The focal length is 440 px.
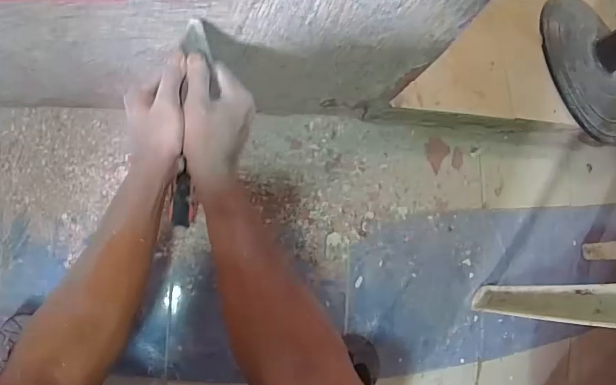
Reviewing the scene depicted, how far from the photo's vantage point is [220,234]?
16.99 inches

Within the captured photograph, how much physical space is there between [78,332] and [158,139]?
205 mm

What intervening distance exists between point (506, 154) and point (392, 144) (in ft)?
0.892

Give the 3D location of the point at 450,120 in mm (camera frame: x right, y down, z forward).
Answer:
(275, -123, 796)

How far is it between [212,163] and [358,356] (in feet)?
1.500

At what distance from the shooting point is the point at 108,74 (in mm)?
560

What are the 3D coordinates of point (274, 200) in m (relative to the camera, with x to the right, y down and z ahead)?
(-0.057, 0.012, 0.739)

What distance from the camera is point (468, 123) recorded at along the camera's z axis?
83.6 centimetres

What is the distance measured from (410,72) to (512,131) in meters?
0.387

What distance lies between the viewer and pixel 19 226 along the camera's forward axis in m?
0.624

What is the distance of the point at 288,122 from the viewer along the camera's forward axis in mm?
758

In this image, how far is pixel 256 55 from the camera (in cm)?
53.6

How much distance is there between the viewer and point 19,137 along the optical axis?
2.110 feet

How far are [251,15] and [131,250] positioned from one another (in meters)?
0.277

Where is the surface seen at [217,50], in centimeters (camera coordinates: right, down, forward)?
(-10.6, -17.1, 50.7)

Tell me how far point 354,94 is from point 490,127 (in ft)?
1.137

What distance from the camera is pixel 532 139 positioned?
0.877m

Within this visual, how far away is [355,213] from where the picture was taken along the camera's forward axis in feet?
2.549
